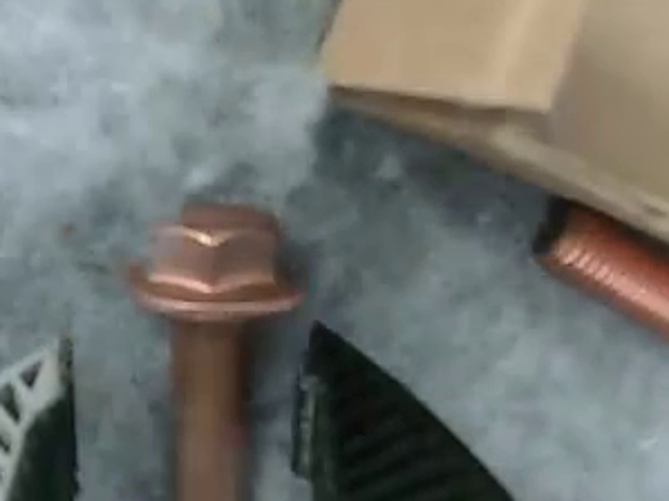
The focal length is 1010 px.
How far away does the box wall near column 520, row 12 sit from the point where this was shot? Maybe 3.4 in.
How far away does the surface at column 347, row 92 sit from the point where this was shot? Maybe 4.6 in.
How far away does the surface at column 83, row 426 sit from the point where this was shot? Maybe 4.8 in.
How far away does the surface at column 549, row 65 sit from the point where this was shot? Maybe 3.4 in.
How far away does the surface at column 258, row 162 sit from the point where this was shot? Maybe 4.9 in.
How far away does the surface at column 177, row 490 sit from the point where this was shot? Maybe 4.8 in.
